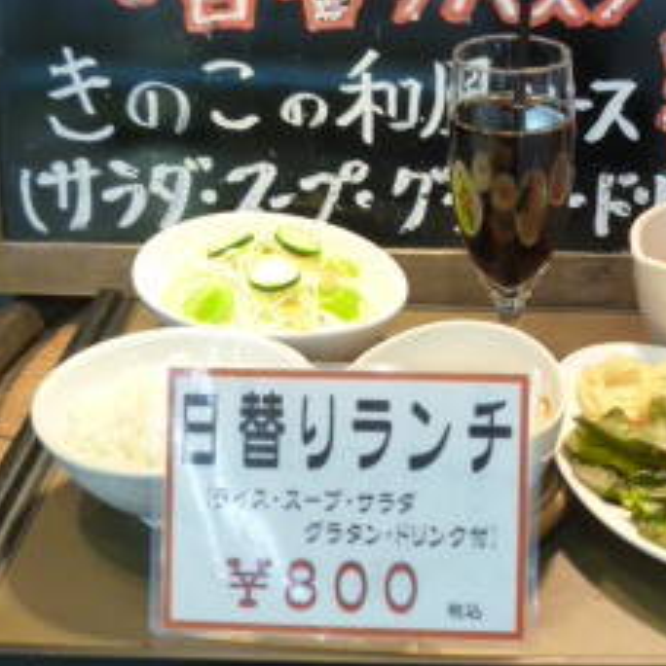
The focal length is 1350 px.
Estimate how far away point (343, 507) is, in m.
0.548
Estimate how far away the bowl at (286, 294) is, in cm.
74.0
